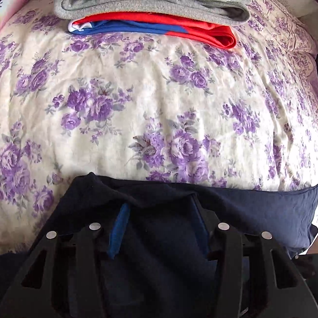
Q1. What's the camera's distance to the bed at [134, 97]?
1) 7 centimeters
2) 15 centimeters
3) 3 centimeters
4) 32 centimeters
A1. 2) 15 centimeters

Q2. In this picture, how far from the camera is the point at [150, 179]?
1) 8 centimeters
2) 15 centimeters
A2. 2) 15 centimeters

Q3. Now find how far the bed at [134, 97] is from the point at [241, 191].
1) 12 centimeters
2) 18 centimeters
3) 8 centimeters
A3. 2) 18 centimeters

Q4. how far is the point at [150, 179] from the point at [133, 134] in real life
1) 5 centimeters
2) 2 centimeters
A4. 1) 5 centimeters

Q5. Check whether the distance from the camera to the point at [278, 123] exceeds 35 centimeters.
1) Yes
2) No
A5. 2) No

